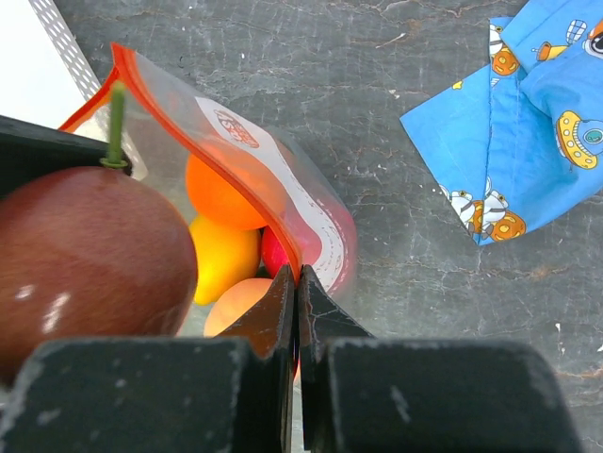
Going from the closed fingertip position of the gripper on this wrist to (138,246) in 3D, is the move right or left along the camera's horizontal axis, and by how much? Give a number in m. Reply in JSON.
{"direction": "left", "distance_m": 0.038}

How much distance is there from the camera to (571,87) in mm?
327

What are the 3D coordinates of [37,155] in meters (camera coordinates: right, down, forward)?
(-0.069, -0.019, 0.095)

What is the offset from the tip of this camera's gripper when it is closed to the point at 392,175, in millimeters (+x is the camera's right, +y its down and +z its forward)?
(96, -71, 229)

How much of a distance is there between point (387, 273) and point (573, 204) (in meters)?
0.181

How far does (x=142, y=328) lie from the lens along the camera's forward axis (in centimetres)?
9.0

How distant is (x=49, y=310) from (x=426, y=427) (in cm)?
7.9

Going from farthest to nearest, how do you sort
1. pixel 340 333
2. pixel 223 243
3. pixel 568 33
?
pixel 568 33
pixel 223 243
pixel 340 333

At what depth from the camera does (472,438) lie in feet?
0.095

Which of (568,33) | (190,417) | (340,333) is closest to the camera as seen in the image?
(190,417)

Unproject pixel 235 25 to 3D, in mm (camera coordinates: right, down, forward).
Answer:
(-71, -215, 390)

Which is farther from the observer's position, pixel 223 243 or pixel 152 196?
pixel 223 243

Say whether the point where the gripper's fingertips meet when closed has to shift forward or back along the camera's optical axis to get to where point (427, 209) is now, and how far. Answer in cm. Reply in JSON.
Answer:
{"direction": "forward", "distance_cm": 22.7}

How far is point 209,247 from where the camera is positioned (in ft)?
0.915

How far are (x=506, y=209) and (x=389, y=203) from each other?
0.115 m

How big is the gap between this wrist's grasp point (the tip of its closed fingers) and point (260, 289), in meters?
0.116

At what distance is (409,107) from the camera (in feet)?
1.241

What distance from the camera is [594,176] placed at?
0.322 meters

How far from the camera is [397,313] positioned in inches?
14.84

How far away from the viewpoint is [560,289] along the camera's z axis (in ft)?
1.205

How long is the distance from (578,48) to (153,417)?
1.487ft

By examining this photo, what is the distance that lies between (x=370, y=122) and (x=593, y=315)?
0.297 meters

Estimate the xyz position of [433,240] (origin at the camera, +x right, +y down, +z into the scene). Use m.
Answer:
(0.136, 0.013, 0.375)

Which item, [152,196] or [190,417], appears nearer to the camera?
[190,417]

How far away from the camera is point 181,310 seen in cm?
10.1

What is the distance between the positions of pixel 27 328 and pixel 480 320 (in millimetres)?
387

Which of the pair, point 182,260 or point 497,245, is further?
point 497,245
